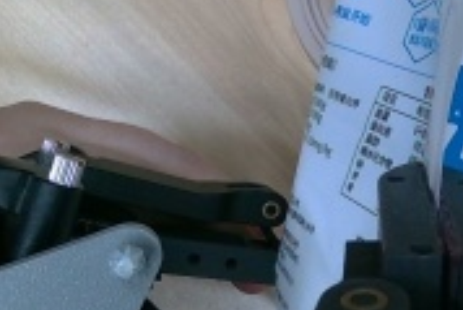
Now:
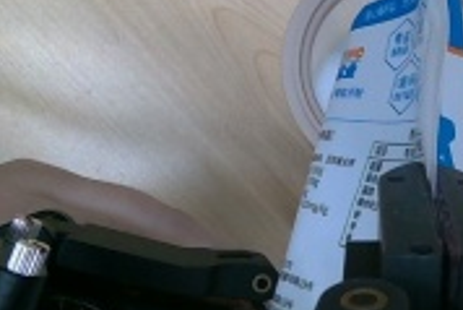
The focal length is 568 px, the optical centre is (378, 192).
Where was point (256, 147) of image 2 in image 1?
[264, 98]
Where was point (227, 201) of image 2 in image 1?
[235, 157]
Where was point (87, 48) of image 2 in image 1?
out of view
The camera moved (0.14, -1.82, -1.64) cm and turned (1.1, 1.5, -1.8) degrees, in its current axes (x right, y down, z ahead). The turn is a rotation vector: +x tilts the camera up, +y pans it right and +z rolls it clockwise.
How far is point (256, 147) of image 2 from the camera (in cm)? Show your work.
Match in image 1: (264, 98)
Lens distortion: small
Corrected for the turn = (264, 98) rotated by (-1.1, -1.5, 1.8) degrees = (252, 105)
Disparity in y = 105 − 147 = -42 px
Pixels from centre = 105 − 192 = -87 px
Depth = (focal length × move down − pixels from centre × move ahead) ÷ disparity = (568 × (-1.82) − (-87) × (-1.64)) ÷ (-42) = (-1033.76 − 142.68) ÷ (-42) = -1176.44 ÷ (-42) = 28.0 cm
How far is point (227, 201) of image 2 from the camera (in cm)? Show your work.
Match in image 1: (235, 157)
Lens distortion: small
Corrected for the turn = (235, 157) rotated by (-1.1, -1.5, 1.8) degrees = (220, 163)
Disparity in y = 163 − 201 = -38 px
Pixels from centre = 163 − 192 = -29 px
Depth = (focal length × move down − pixels from centre × move ahead) ÷ disparity = (568 × (-1.82) − (-29) × (-1.64)) ÷ (-38) = (-1033.76 − 47.56) ÷ (-38) = -1081.32 ÷ (-38) = 28.5 cm
